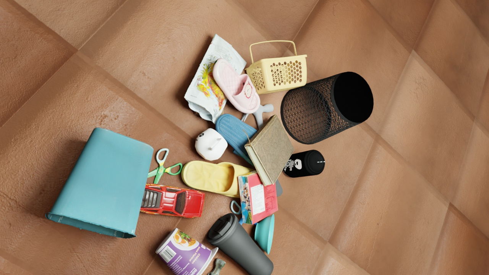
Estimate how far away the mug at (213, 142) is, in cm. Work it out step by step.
Edges: (198, 135), (221, 156)
Physical span parallel to the image plane ≈ 9.2 cm
Span in the image = √((221 − 198)² + (156 − 135)²) = 31 px
Focal length ≈ 350 px
Depth = focal length × physical span ÷ span in the image = 350 × 9.2 ÷ 31 = 103.9 cm
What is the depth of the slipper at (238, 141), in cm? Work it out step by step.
Edges: (221, 115), (253, 164)
Physical span parallel to the image plane ≈ 18.4 cm
Span in the image = √((253 − 221)² + (164 − 115)²) = 59 px
Depth = focal length × physical span ÷ span in the image = 350 × 18.4 ÷ 59 = 109.2 cm
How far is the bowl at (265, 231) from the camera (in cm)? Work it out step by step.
Edges: (272, 214), (267, 254)
Physical span parallel to the image plane ≈ 12.3 cm
Span in the image = √((272 − 267)² + (254 − 214)²) = 40 px
Depth = focal length × physical span ÷ span in the image = 350 × 12.3 ÷ 40 = 107.6 cm
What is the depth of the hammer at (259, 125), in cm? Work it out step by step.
Edges: (267, 103), (277, 196)
Physical span parallel to the image plane ≈ 30.8 cm
Span in the image = √((277 − 267)² + (196 − 103)²) = 94 px
Depth = focal length × physical span ÷ span in the image = 350 × 30.8 ÷ 94 = 114.7 cm
